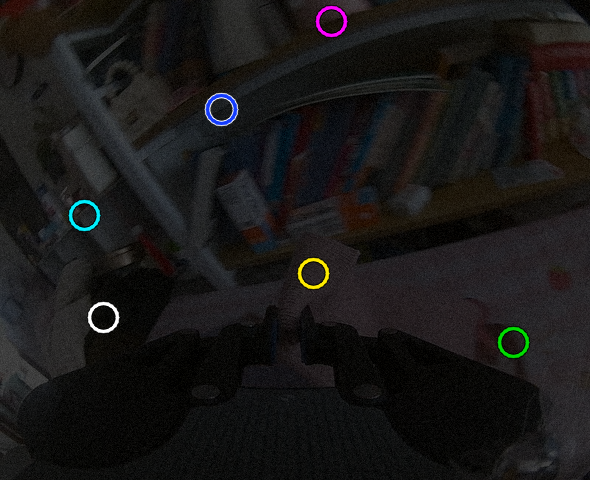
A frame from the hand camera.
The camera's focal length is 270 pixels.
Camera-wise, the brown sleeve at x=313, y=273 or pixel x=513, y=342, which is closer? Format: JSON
{"estimate": "brown sleeve at x=313, y=273"}
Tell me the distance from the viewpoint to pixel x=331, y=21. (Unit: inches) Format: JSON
{"estimate_in": 8.8}
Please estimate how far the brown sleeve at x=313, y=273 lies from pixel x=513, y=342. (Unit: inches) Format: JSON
{"estimate_in": 9.6}
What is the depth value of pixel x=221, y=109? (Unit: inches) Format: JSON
{"estimate_in": 23.3}
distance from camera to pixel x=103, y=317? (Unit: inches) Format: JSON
{"estimate_in": 21.0}
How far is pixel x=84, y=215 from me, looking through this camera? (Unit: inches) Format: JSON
{"estimate_in": 25.9}
